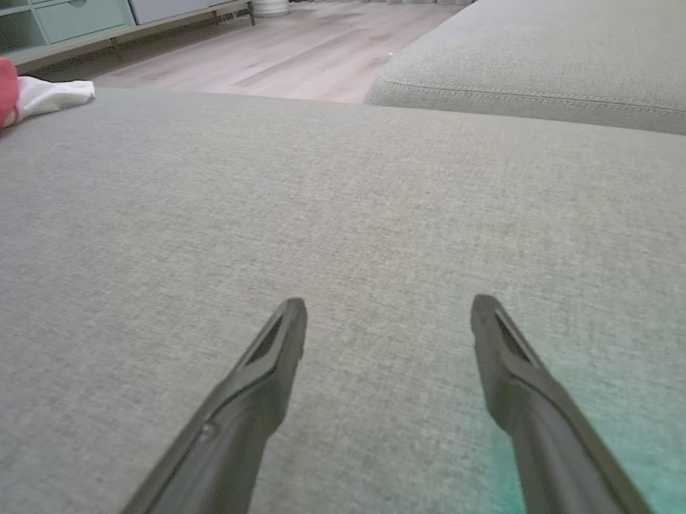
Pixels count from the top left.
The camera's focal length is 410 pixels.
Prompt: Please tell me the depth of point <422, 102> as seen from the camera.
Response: about 49.6 centimeters

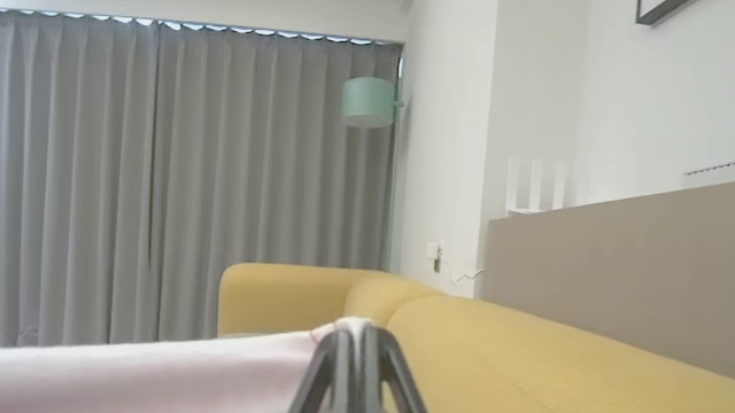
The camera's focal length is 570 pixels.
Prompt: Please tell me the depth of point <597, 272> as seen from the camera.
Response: about 101.2 centimeters

